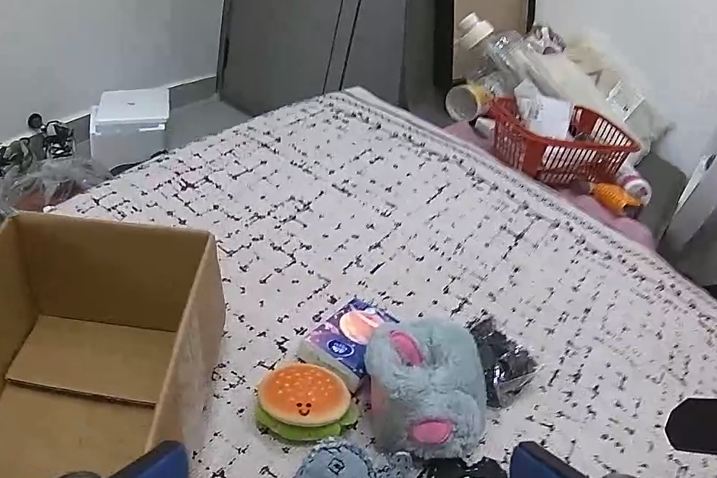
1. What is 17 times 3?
51
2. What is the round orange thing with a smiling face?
It is a toy burger with a green layer at the bottom.
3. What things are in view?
An open cardboard box, a burger toy, fluffy blue-grey items, a purple packet, a red basket of odds and ends and a white box are in view, around a patterned cloth.
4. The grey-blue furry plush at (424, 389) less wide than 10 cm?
yes
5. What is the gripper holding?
Nothing that can be seen
